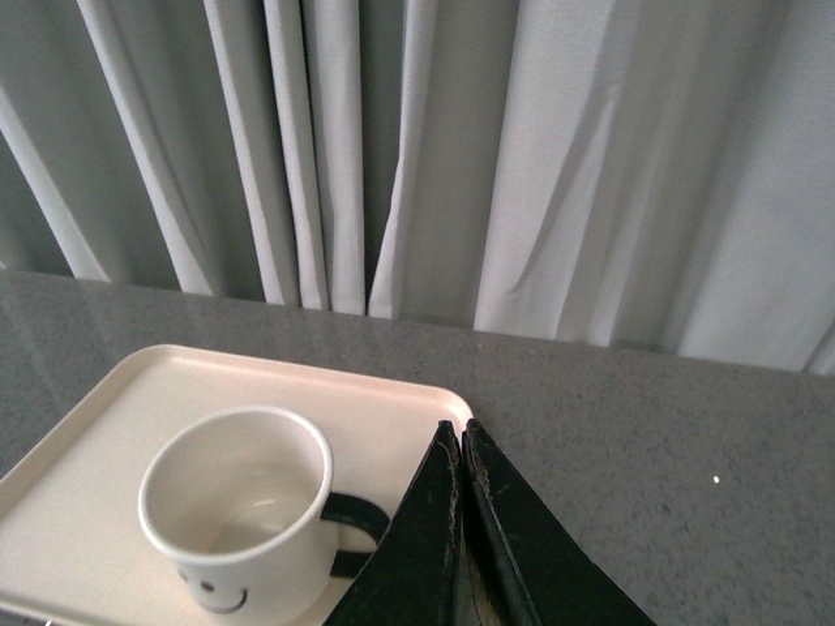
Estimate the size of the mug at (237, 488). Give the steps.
Real size ≈ 11.4 cm
Edge pixels: (190, 426), (319, 594)
Size in pixels = sqrt((319 - 190)^2 + (594 - 426)^2) = 212 px
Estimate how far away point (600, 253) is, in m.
0.418
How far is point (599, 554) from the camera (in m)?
0.315
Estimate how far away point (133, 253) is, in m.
0.574
